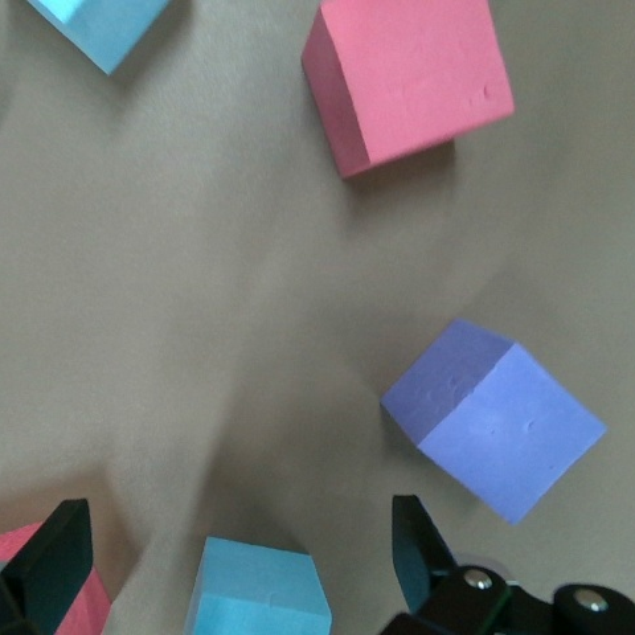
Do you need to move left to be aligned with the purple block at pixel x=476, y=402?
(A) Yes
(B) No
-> B
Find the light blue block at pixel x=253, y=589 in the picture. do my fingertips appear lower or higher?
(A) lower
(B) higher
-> B
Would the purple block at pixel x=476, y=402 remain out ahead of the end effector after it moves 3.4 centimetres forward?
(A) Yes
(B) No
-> A
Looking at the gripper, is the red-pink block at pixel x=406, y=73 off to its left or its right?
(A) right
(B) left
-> A
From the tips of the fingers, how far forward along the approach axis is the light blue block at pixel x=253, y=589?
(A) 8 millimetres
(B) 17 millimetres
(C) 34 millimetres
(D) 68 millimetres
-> D
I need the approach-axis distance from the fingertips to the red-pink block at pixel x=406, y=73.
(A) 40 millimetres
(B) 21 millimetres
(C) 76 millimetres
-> A
